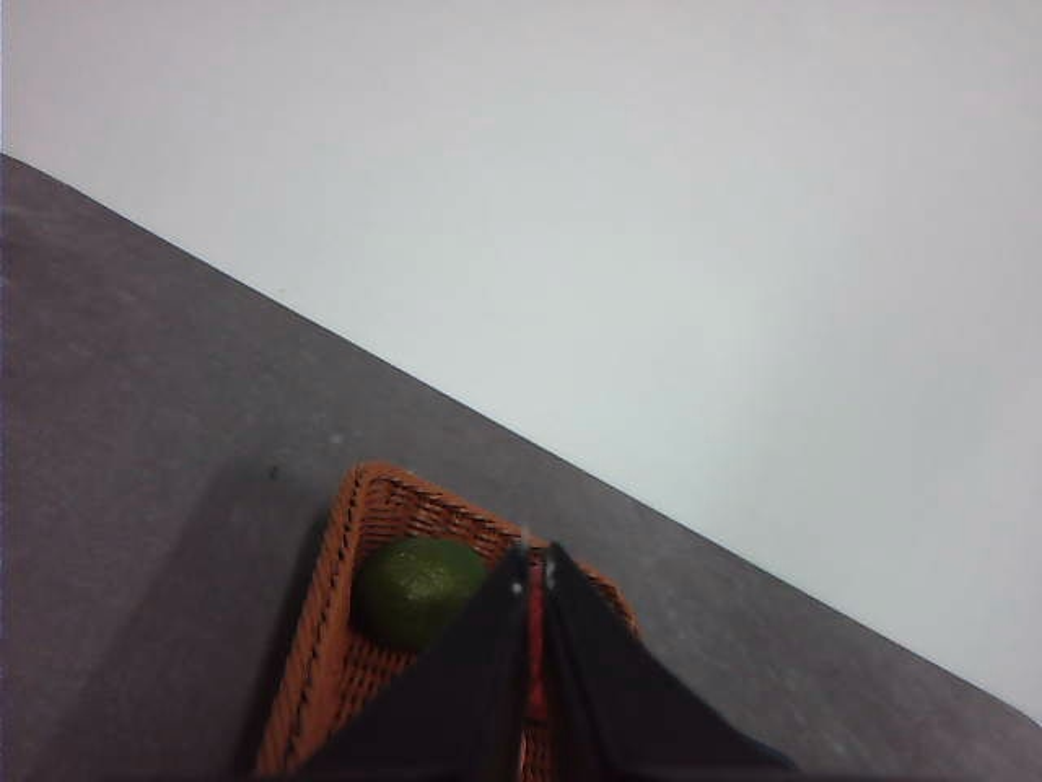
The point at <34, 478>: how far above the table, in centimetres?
0.0 cm
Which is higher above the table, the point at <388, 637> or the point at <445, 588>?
the point at <445, 588>
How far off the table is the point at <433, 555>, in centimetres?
6.7 cm
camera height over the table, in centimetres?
26.2 cm
